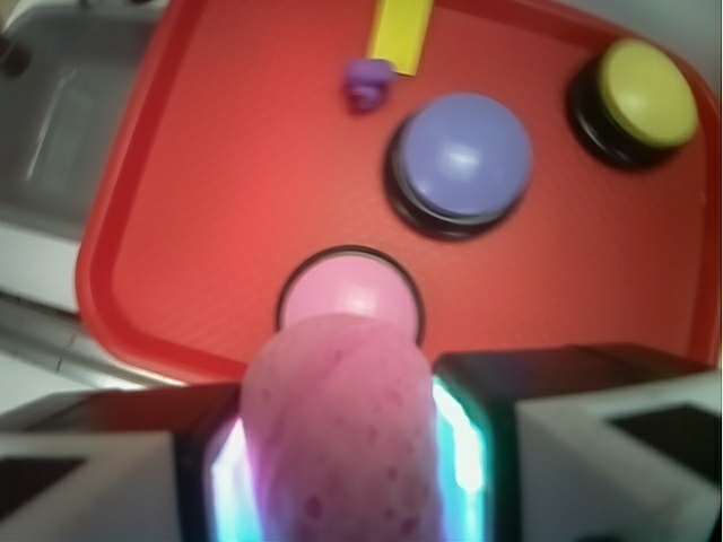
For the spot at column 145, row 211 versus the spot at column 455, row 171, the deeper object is the spot at column 145, row 211.
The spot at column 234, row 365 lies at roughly 9 inches from the camera.
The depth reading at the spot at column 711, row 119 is 9 inches.
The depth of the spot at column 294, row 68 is 10 inches.
